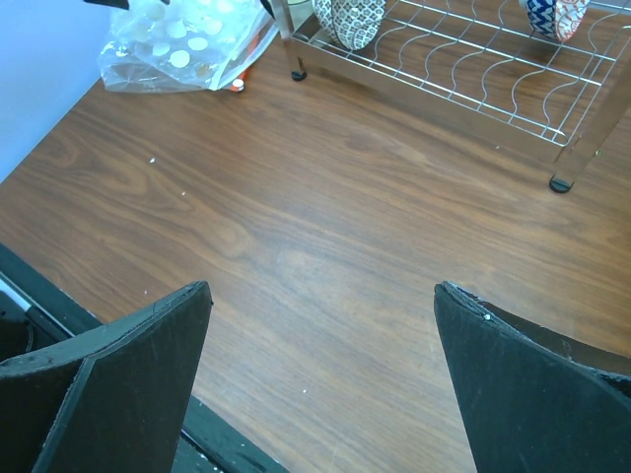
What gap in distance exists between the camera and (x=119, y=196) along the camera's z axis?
1.827ft

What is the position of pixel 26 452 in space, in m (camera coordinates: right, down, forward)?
(-0.047, 0.034, 0.061)

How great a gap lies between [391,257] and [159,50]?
48.8cm

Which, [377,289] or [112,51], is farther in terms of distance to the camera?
[112,51]

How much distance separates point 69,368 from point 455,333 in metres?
0.10

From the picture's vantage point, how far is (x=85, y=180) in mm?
583

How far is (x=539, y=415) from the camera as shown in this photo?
0.08m

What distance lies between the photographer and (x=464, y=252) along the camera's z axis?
430mm

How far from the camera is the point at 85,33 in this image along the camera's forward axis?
0.64 m

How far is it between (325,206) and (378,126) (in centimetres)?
13.5

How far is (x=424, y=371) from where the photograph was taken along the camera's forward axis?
0.39 m

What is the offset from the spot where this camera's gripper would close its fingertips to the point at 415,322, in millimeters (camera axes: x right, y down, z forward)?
(99, 67, 261)

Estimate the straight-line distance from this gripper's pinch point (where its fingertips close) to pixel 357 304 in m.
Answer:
0.29

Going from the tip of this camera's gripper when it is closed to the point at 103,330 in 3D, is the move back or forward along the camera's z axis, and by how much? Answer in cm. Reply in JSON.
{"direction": "back", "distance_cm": 5.6}

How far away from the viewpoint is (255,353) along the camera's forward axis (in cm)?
42.9

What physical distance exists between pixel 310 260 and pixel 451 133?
243 mm

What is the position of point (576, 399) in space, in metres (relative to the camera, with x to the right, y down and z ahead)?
(0.043, 0.027, 0.065)

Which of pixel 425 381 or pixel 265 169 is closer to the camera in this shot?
pixel 425 381

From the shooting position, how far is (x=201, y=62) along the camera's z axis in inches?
23.71

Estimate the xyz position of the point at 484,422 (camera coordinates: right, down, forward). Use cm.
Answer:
(4.3, 4.8, 10.2)

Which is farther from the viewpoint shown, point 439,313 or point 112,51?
point 112,51

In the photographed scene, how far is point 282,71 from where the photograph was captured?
0.59 meters

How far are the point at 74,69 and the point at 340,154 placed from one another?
493 mm

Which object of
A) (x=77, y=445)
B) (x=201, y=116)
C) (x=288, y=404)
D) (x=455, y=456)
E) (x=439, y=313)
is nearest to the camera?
(x=77, y=445)

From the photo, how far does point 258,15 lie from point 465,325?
0.67m

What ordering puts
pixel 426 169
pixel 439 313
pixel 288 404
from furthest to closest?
pixel 426 169
pixel 288 404
pixel 439 313

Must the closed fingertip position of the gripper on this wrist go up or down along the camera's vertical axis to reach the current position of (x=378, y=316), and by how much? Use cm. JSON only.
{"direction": "down", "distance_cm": 6.2}
